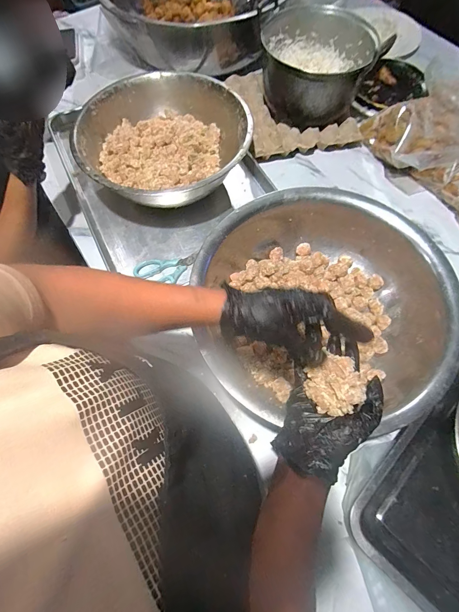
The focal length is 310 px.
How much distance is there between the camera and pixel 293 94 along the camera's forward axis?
0.71 metres

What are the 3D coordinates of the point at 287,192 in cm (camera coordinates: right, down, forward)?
(10.3, -20.1, 56.1)

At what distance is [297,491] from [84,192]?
74.1 cm

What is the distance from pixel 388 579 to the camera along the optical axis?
0.41 m

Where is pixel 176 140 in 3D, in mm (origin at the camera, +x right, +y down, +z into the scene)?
(-112, -351, 670)

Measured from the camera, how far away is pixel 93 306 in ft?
1.00

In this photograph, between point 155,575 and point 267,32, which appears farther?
point 267,32

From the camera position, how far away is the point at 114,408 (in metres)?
0.18

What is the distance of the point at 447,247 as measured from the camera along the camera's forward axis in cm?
66.8

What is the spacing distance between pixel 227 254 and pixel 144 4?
38.09 inches

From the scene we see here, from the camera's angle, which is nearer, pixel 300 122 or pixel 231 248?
pixel 231 248

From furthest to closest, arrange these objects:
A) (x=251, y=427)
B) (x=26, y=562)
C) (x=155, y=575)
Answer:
(x=251, y=427), (x=155, y=575), (x=26, y=562)

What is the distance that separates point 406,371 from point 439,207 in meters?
0.45

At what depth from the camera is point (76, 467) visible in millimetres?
152

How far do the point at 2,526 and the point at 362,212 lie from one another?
60.2 centimetres

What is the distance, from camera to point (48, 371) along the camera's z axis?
16.9cm

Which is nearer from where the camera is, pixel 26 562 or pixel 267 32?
pixel 26 562

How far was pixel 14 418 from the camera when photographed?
0.15 m

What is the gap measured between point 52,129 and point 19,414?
34.86 inches

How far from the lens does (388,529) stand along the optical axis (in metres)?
0.45

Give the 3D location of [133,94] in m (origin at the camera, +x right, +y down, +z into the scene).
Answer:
(-0.214, -0.474, 0.709)

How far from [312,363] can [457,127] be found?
0.67m

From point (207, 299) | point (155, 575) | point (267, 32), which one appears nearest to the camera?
point (155, 575)
